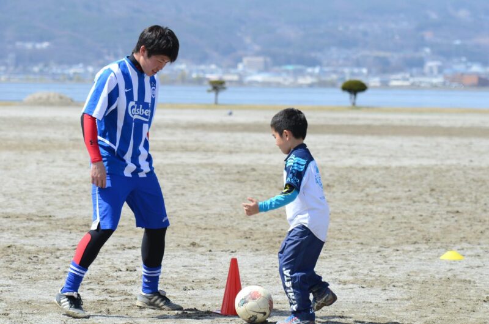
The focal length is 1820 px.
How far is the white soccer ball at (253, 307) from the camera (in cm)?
1228.1
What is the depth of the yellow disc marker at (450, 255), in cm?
1793.7
